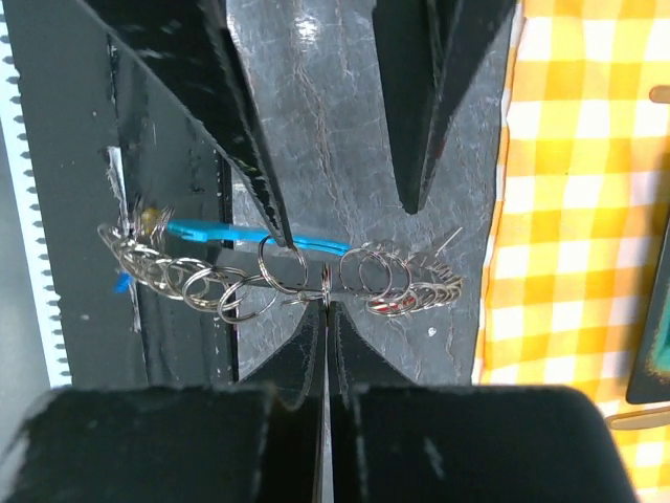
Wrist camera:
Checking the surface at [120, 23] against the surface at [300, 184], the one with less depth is the surface at [120, 23].
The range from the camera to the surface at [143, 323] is 0.290 metres.
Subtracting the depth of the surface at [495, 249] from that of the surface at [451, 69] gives -0.211 metres.
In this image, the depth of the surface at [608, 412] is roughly 0.361 metres.
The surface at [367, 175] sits 0.284 metres from the camera.
